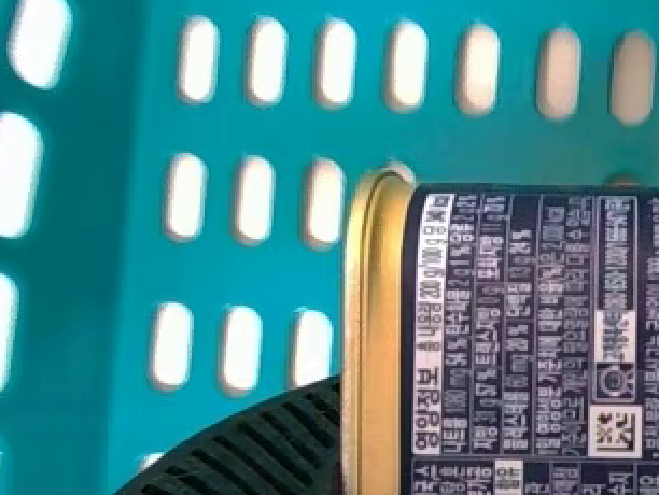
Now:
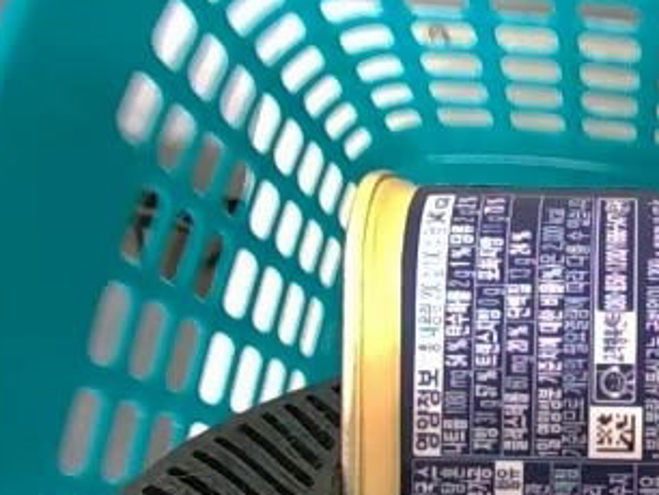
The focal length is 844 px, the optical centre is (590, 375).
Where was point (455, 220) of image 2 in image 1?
moved
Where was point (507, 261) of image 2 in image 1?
moved
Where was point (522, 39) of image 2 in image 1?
out of view
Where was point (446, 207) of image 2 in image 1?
moved
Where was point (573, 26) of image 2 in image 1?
out of view
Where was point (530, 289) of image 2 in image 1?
moved
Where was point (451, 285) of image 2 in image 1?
moved
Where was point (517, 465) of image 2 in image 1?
moved
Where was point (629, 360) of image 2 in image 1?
moved
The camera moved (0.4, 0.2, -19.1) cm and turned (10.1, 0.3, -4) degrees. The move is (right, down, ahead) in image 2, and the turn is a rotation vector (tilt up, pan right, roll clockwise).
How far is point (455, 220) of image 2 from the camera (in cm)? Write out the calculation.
In image 1: it moved, so can't triangulate
Estimated depth ≈ 10.8 cm
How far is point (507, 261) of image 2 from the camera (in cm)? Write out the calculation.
In image 1: it moved, so can't triangulate
Estimated depth ≈ 10.8 cm
